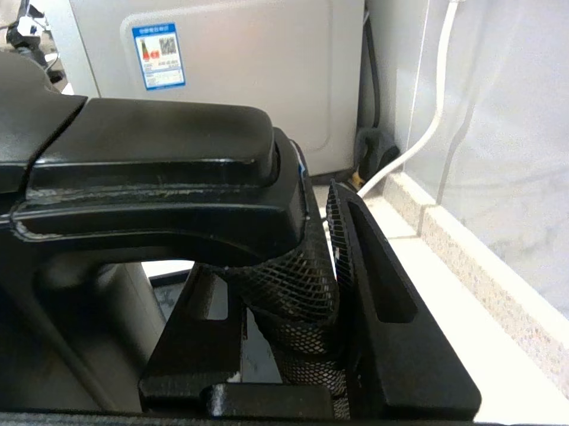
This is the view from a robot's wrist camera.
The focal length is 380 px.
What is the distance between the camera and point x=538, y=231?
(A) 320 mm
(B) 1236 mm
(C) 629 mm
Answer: A
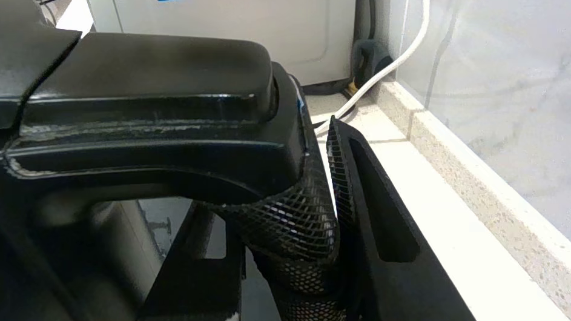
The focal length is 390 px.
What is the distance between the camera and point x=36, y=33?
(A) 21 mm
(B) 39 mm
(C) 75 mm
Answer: C
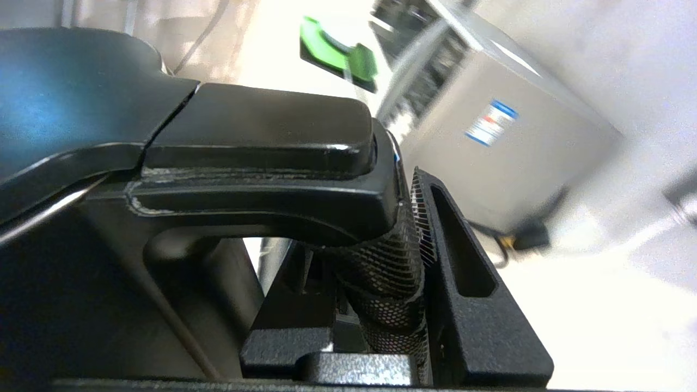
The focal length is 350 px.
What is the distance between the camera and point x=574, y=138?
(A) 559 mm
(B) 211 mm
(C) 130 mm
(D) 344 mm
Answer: A
